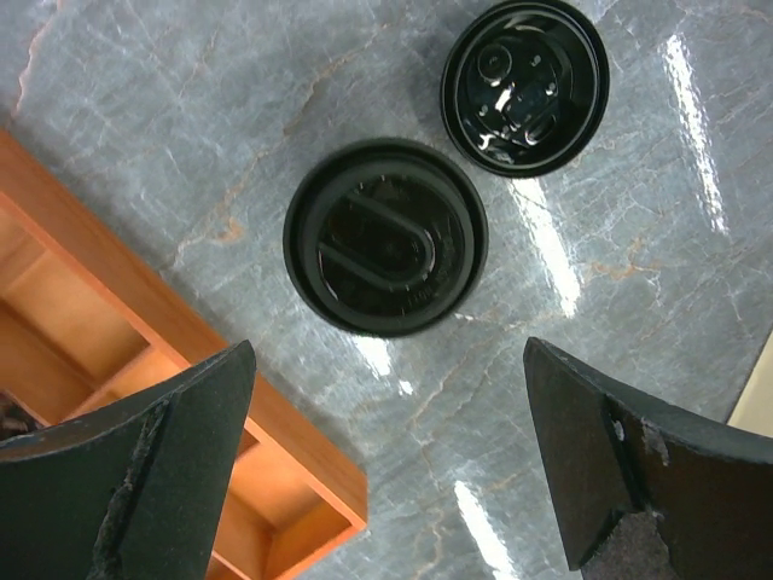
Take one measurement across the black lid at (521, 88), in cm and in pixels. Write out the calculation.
Actual span ≈ 9.0 cm
Opposite edges: (441, 88), (608, 88)
Span in pixels = 608 - 441 = 167 px
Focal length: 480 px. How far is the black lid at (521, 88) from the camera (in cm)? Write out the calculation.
Distance = focal length * actual span / span in pixels = 480 * 9.0 / 167 = 25.9 cm
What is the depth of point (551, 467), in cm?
12.5
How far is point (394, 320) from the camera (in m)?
0.20
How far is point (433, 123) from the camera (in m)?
0.28
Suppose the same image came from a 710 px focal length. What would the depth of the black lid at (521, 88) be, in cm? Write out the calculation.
Distance = focal length * actual span / span in pixels = 710 * 9.0 / 167 = 38.3 cm
